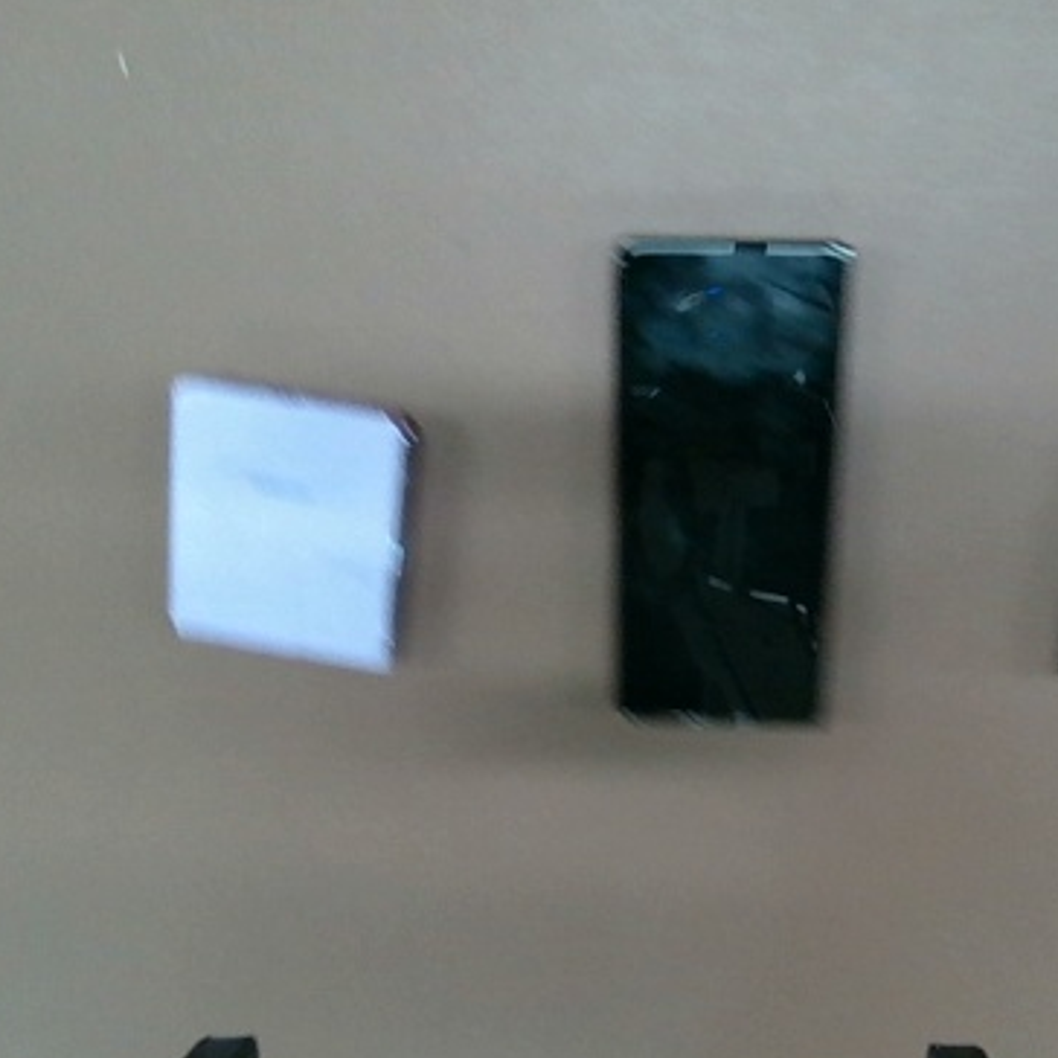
Would lifting the long slim black phone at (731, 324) straight up in the picture leave it on the left side of the image? no
Between saying the long slim black phone is on the photo's right and saying it is on the photo's left, which is accurate, the first or the second? the first
